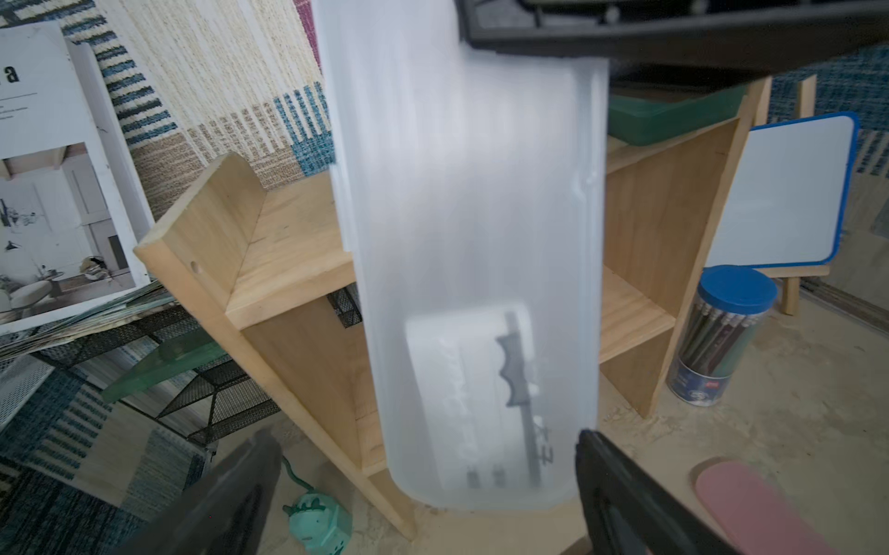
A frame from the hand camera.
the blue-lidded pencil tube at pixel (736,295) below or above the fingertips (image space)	Above.
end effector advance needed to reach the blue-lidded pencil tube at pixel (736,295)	246 mm.
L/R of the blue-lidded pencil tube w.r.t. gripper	Right.
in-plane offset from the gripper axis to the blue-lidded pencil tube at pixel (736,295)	Right by 357 mm, down by 100 mm.
